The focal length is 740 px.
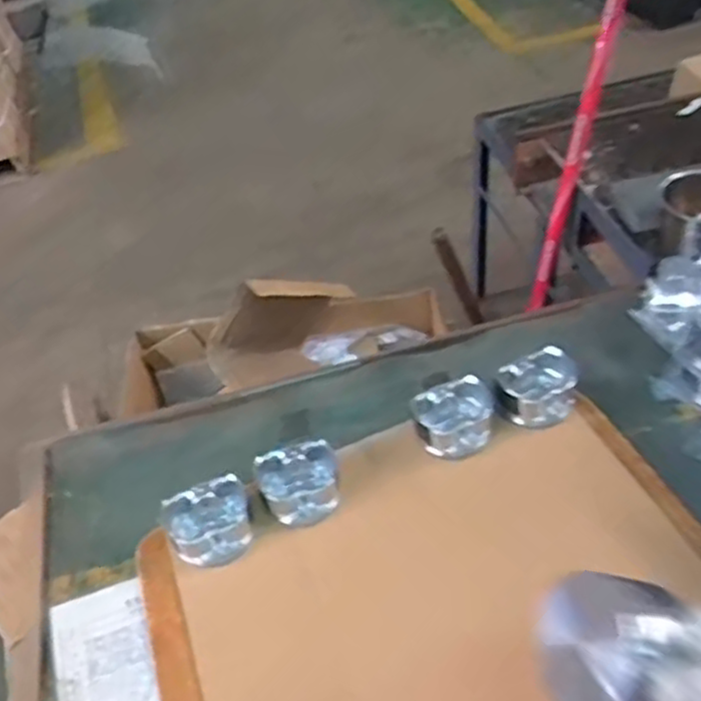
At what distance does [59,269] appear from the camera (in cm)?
205.3

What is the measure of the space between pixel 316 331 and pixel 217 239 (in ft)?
3.370

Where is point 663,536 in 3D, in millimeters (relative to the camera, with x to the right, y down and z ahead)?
(290, 173, 682)

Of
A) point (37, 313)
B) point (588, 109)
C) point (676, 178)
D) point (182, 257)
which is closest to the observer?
point (676, 178)

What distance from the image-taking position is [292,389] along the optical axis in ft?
2.752

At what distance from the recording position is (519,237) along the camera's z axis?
1444 millimetres

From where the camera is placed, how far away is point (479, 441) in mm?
759

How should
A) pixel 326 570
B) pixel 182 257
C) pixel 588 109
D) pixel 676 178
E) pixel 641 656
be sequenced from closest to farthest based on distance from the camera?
pixel 641 656
pixel 326 570
pixel 676 178
pixel 588 109
pixel 182 257

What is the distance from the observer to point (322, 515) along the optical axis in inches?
28.74

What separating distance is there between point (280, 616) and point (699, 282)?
1.913 feet

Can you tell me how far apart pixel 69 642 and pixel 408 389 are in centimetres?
43.6

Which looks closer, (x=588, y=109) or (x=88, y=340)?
(x=588, y=109)

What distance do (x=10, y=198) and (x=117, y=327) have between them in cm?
73.2

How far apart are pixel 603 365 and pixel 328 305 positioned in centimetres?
55.7

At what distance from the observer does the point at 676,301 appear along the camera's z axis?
0.830 metres

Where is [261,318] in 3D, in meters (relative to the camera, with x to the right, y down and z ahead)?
(-0.154, -0.056, 1.268)

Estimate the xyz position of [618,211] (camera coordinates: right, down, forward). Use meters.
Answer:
(0.370, -0.192, 1.014)

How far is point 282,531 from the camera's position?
0.733m

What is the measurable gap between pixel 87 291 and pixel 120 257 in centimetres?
13.6

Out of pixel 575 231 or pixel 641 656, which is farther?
pixel 575 231

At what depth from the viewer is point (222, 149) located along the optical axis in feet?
7.300

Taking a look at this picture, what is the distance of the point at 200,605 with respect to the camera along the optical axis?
687 millimetres

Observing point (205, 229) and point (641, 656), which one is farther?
point (205, 229)
